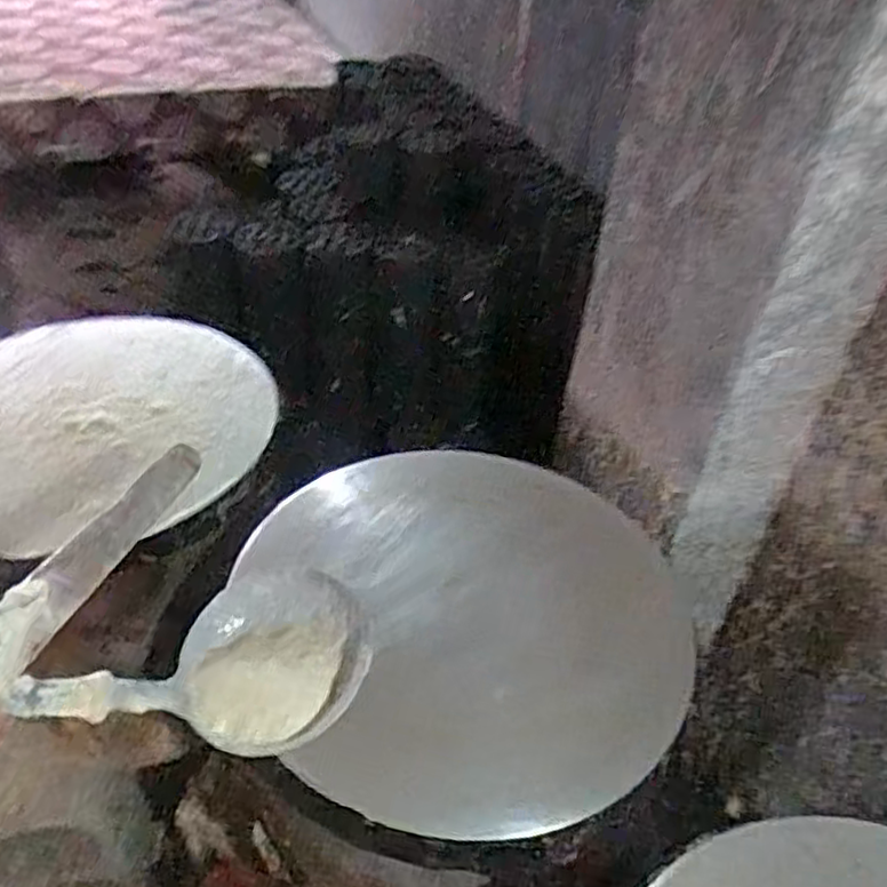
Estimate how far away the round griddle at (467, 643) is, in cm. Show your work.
Edge pixels: (229, 576), (677, 576)
True size: about 37.7 cm
Apparent size = 677 - 229 = 448 px
Focal length: about 760 px
Distance from the camera = focal length * true size / apparent size = 760 * 37.7 / 448 = 64.0 cm
